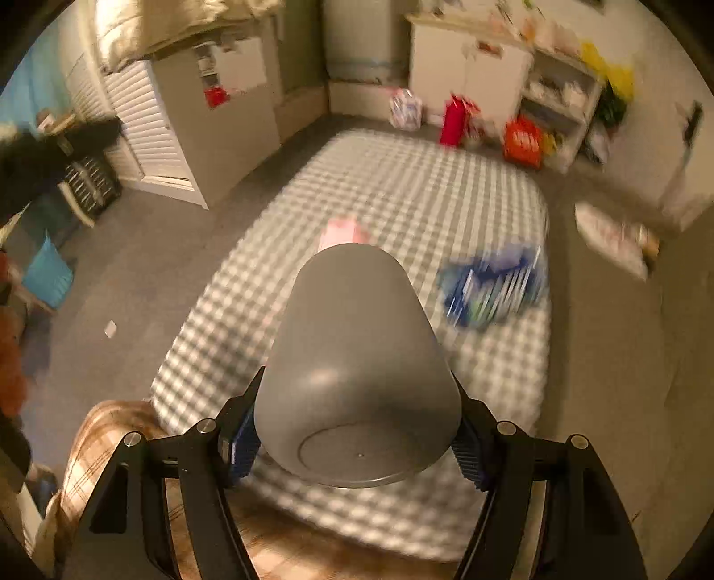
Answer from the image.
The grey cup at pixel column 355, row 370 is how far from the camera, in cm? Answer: ~6.9 centimeters
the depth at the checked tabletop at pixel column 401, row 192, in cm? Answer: ~38.5 centimeters
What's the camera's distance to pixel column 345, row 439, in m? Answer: ~0.072 meters
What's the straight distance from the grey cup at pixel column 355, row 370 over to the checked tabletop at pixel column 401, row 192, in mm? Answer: ~369 millimeters
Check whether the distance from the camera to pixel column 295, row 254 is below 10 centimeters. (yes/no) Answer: no
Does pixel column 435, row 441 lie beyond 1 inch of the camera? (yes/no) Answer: yes
